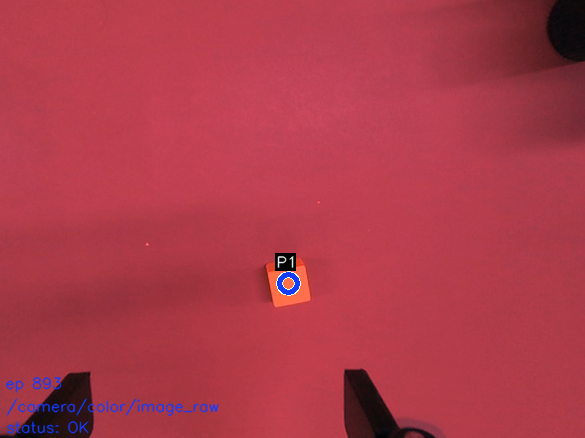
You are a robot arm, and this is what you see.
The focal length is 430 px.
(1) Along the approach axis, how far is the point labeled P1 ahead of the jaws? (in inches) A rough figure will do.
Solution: Close to 16 inches.
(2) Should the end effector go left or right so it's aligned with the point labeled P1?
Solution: Right, I think.
